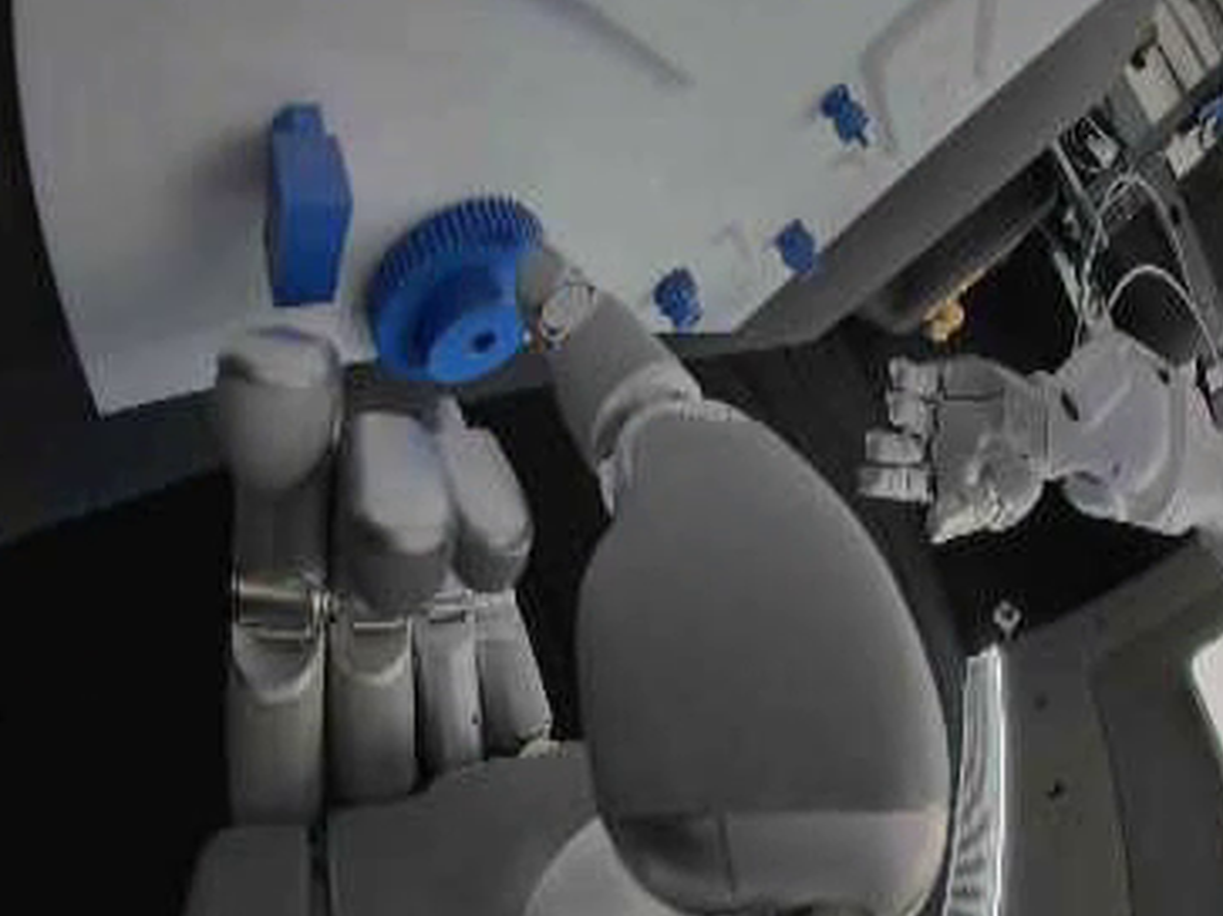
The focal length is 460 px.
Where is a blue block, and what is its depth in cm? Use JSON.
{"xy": [308, 186], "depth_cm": 6.2}
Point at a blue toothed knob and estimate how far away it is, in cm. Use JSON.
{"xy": [443, 304], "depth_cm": 12.2}
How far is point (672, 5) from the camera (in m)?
0.084
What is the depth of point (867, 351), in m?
2.178
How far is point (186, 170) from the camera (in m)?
0.066
